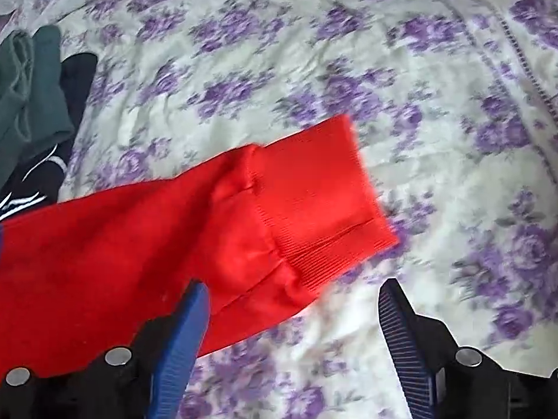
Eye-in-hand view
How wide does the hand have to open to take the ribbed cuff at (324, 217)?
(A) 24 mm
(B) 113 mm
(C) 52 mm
C
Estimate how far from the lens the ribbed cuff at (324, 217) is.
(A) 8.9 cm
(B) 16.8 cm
B
